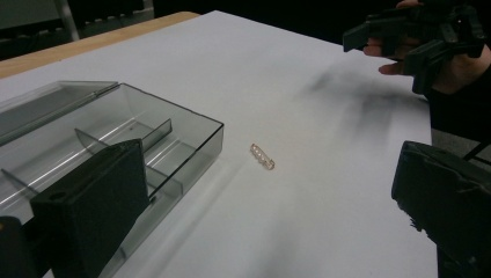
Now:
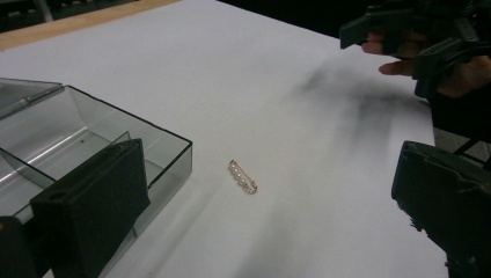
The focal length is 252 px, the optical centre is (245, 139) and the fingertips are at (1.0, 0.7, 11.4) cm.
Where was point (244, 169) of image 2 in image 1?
[263, 150]
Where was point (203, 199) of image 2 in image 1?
[230, 173]
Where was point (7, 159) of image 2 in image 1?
[81, 138]
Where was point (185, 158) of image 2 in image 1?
[216, 138]
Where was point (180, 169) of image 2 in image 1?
[210, 149]
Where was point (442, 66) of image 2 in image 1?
[428, 63]
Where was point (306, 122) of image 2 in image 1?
[315, 116]
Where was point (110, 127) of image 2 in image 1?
[155, 116]
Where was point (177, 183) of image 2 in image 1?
[208, 161]
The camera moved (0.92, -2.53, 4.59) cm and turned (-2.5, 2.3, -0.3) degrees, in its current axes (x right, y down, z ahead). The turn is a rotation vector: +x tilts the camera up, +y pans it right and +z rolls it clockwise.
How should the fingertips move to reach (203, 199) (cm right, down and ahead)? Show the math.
Same point in image 1: (230, 173)
Lens distortion: small
Corrected for the turn = (230, 173) rotated by (2.5, -2.3, 0.3) degrees = (220, 162)
Shift in y = 162 - 199 = -37 px
Pixels from centre = 162 - 139 = 23 px
Depth = (focal length * move down - pixels from centre * move ahead) / shift = (252 * (-2.53) - 23 * 4.59) / (-37) = (-637.56 - 105.57) / (-37) = -743.13 / (-37) = 20.1 cm
Right of the camera = (x - centre x) * depth / focal length = (203 - 245) * 20.1 / 252 = -3.4 cm
Down from the camera = (y - centre y) * depth / focal length = (199 - 139) * 20.1 / 252 = 4.8 cm
From the fingertips = (right, down, depth) - fingertips = (-3.4, 4.8, 20.1) - (1.0, 0.7, 11.4) = (-4.4, 4.1, 8.7) cm
Would the fingertips close on that exact spot? no
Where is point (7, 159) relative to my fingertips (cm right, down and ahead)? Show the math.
Same point in image 1: (81, 138)
Lens distortion: small
Corrected for the turn = (81, 138) rotated by (2.5, -2.3, 0.3) degrees = (66, 126)
Shift in x = 66 - 7 = 59 px
Pixels from centre = 66 - 245 = -179 px
Depth = (focal length * move right - pixels from centre * move ahead) / shift = (252 * 0.92 - (-179) * 4.59) / 59 = (231.84 - (-821.61)) / 59 = 1053.45 / 59 = 17.9 cm
Right of the camera ≈ -17.1 cm
Down from the camera ≈ 1.4 cm
From the fingertips = (right, down, depth) - fingertips = (-17.1, 1.4, 17.9) - (1.0, 0.7, 11.4) = (-18.1, 0.7, 6.5) cm
Would the fingertips close on that exact spot? no
